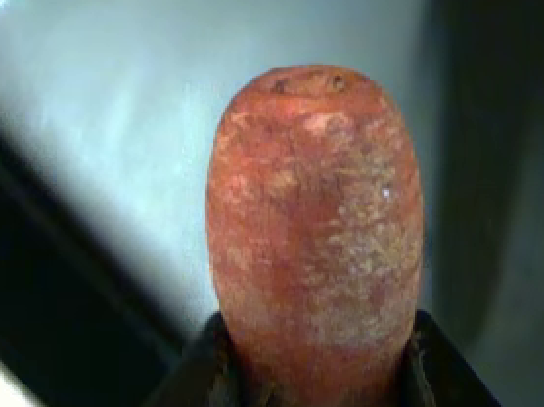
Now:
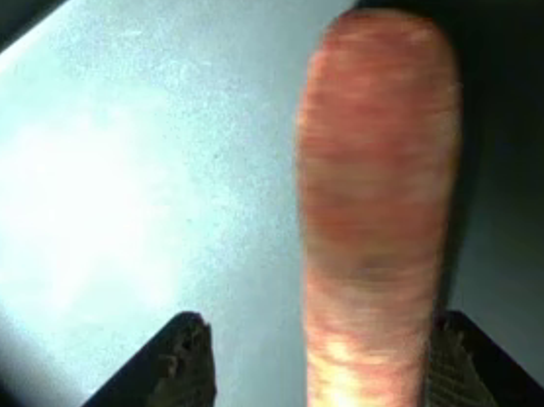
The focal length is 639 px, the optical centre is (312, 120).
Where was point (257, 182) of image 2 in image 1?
[263, 27]
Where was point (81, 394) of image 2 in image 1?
[131, 215]
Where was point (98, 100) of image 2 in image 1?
out of view
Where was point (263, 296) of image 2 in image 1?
hidden
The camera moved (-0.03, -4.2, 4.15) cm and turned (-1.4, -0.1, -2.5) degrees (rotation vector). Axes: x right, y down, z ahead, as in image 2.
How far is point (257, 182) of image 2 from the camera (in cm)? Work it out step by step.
Same point in image 1: (263, 27)
Lens distortion: small
With the camera's turn undone = (263, 27) rotated by (1.4, 0.1, 2.5) degrees = (268, 9)
Shift in y = 9 - 182 = -173 px
Pixels from centre = 9 - 120 = -111 px
Depth = (focal length · move down - pixels from centre · move ahead) / shift = (639 · (-4.2) - (-111) · 4.15) / (-173) = (-2683.8 - (-460.65)) / (-173) = -2223.15 / (-173) = 12.9 cm
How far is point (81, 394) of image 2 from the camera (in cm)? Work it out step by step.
Same point in image 1: (131, 215)
Lens distortion: small
With the camera's turn undone = (131, 215) rotated by (1.4, 0.1, 2.5) degrees = (129, 191)
Shift in y = 191 - 394 = -203 px
Pixels from centre = 191 - 120 = 71 px
Depth = (focal length · move down - pixels from centre · move ahead) / shift = (639 · (-4.2) - 71 · 4.15) / (-203) = (-2683.8 - 294.65) / (-203) = -2978.45 / (-203) = 14.7 cm
